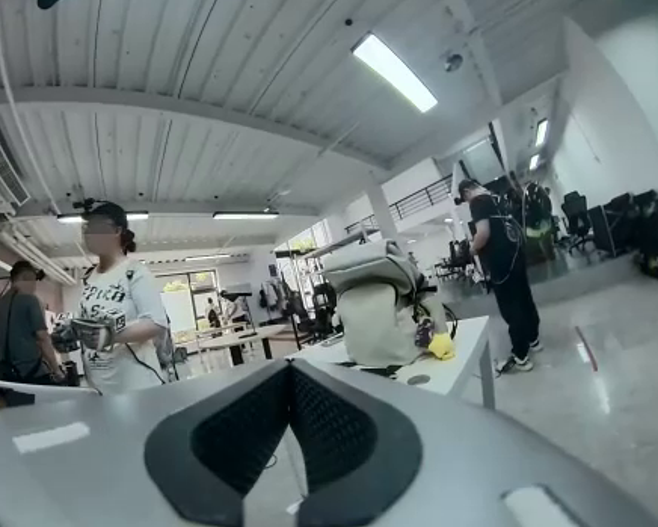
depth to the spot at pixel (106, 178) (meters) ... 1.83
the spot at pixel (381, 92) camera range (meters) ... 2.16
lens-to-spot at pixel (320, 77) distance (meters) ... 1.75
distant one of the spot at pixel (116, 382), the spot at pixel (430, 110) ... spot at pixel (430, 110)
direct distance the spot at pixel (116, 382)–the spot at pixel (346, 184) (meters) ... 4.38
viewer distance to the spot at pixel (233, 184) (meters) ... 3.09
